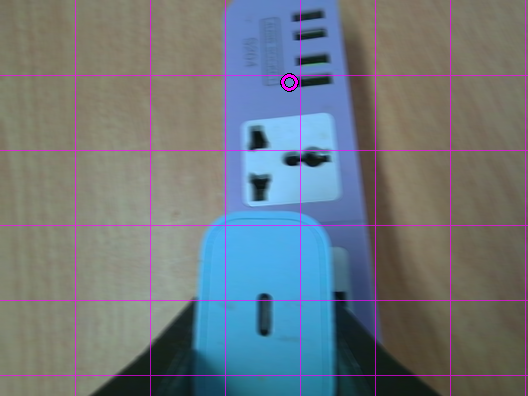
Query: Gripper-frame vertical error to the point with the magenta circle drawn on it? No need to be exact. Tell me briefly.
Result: Nudge it 0.06 m up.
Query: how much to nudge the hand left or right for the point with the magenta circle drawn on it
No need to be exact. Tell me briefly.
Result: About 0.01 m right.
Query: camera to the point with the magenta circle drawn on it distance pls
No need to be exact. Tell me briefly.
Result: It's roughly 0.13 m from the lens.
